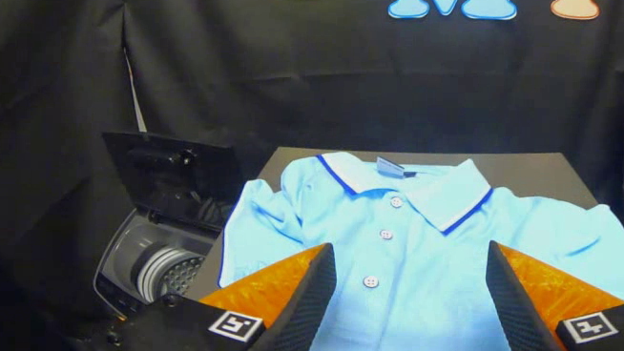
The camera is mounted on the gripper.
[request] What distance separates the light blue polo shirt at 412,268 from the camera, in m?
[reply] 0.223 meters, roughly.
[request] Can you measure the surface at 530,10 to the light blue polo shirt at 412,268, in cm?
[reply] 85.0 centimeters or so.
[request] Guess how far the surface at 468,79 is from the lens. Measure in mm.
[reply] Approximately 771 millimeters.
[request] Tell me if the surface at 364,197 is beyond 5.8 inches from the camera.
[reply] yes
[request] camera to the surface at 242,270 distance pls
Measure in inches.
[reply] Around 9.9 inches.
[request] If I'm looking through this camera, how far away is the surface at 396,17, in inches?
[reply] Depth: 29.2 inches.
